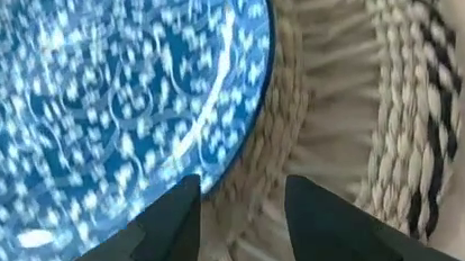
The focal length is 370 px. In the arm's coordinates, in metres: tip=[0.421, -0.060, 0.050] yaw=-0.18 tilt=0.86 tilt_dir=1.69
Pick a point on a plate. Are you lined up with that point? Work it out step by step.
Plate: at (97, 98)
Going straight down, the gripper lands at: (275, 227)
Offset right in the image ~ -0.093 m
Offset up in the image ~ 0.076 m
Image right, in the arm's axes = (cos(yaw), sin(yaw)) = (cos(-0.18), sin(-0.18)) = (0.984, -0.179)
Image up, in the arm's axes = (-sin(yaw), cos(yaw)) = (0.179, 0.984)
Move = offset right * image right + offset up * image up = -0.093 * (0.984, -0.179) + 0.076 * (0.179, 0.984) = (-0.078, 0.091) m
New position = tip + move = (0.421, -0.060) + (-0.078, 0.091) = (0.343, 0.031) m
Distance to move = sqrt((-0.078)**2 + 0.091**2) = 0.120 m
Lined up (within 0.02 m)? 0.120 >= 0.02, so no
